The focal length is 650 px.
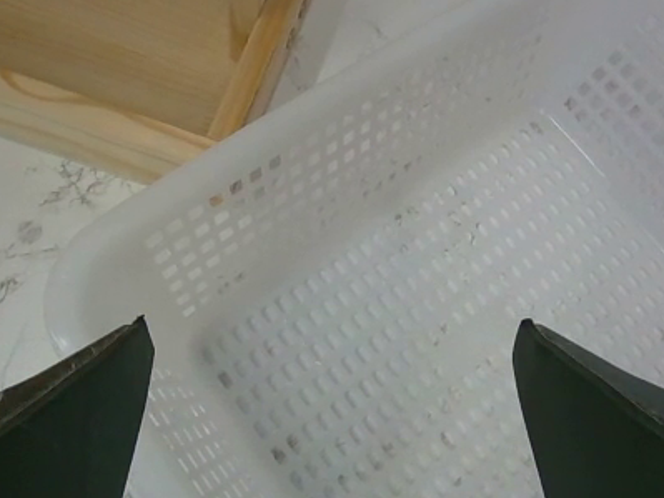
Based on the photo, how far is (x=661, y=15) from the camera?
340mm

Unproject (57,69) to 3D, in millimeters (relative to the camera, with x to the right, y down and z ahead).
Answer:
(-162, -106, 385)

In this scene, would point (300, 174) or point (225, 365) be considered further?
point (225, 365)

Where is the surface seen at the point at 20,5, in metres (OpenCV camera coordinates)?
(-0.190, -0.148, 0.396)

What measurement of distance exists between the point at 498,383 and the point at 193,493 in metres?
0.190

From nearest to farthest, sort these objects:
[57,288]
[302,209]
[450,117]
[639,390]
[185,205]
[639,390]
[57,288]
[185,205]
[302,209]
[450,117]

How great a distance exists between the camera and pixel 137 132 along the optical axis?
32.7 cm

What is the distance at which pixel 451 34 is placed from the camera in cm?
31.0

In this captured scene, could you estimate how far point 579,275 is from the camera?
38.7 centimetres

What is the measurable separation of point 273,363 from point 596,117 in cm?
24.5

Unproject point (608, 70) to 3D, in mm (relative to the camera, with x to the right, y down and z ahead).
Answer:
(161, -104, 377)

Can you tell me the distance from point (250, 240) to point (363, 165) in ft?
0.234

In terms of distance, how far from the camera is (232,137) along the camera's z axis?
0.897 feet

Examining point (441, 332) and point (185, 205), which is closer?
point (185, 205)

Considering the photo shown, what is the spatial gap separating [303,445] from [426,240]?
136 millimetres

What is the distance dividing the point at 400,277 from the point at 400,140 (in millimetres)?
79

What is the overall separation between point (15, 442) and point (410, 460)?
0.276 m

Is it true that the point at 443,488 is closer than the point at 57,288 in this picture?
No

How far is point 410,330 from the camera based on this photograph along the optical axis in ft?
1.191

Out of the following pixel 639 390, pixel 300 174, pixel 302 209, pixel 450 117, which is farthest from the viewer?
pixel 450 117

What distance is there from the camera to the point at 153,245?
27.0cm

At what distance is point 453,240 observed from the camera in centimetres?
38.5

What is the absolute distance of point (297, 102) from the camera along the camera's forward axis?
0.282 m
